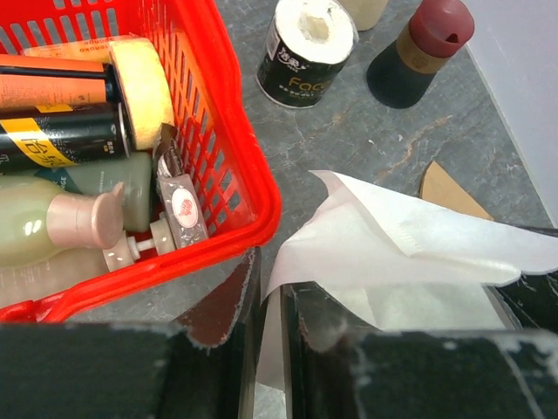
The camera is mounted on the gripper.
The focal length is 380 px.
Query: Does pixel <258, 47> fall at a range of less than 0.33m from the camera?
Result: No.
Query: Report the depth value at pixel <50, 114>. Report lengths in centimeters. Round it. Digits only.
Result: 32
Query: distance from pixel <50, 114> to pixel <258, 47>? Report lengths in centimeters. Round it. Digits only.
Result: 31
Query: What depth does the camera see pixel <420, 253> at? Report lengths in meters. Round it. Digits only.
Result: 0.13
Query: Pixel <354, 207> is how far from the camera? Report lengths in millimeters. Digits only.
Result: 153
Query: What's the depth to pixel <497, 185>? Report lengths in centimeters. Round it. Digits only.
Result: 55
